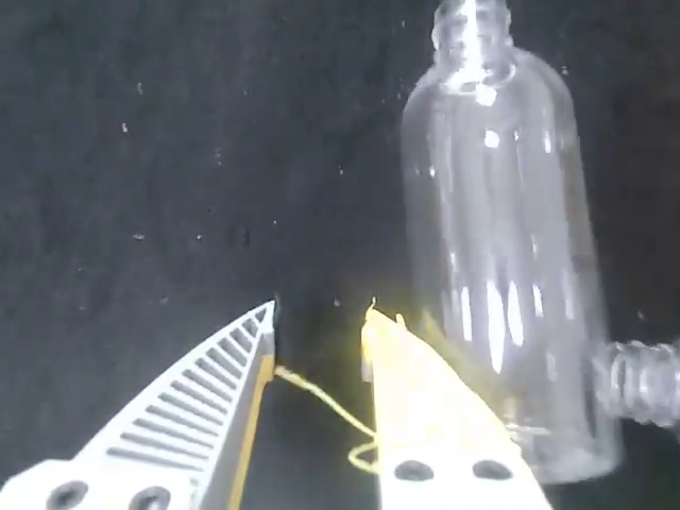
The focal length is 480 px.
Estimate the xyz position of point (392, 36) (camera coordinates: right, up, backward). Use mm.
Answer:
(21, 67, -155)

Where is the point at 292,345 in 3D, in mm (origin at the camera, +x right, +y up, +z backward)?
(-10, -29, -143)

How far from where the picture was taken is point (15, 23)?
6.19 inches

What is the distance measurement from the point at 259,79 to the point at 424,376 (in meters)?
0.106

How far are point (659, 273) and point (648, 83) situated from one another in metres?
0.059

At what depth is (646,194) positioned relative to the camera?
0.473 ft

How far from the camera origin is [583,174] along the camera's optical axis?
0.146 metres

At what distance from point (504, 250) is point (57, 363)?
5.28 inches

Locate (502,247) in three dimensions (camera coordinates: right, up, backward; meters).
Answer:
(0.048, 0.000, -0.133)

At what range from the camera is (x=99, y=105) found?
0.512 ft

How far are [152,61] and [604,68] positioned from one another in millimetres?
143

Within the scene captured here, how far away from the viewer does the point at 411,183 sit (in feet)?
0.481

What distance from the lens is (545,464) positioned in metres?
0.126

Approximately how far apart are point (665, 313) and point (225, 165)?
137mm

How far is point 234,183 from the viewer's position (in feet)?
0.495

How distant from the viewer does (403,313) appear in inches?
5.65

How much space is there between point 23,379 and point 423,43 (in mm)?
160

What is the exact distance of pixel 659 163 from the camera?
0.476 ft
